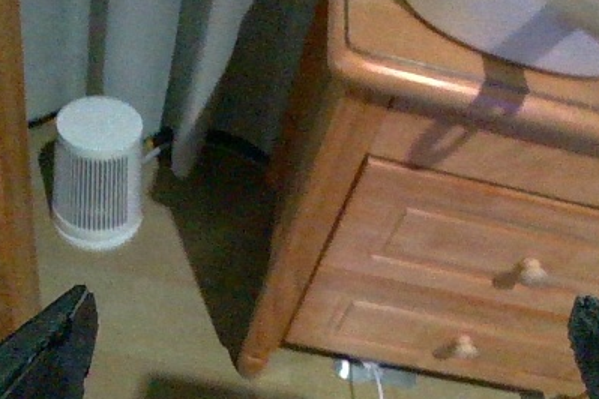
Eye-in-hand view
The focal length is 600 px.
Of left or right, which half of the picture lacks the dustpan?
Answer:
left
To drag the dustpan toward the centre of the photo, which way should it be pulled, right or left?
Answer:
left
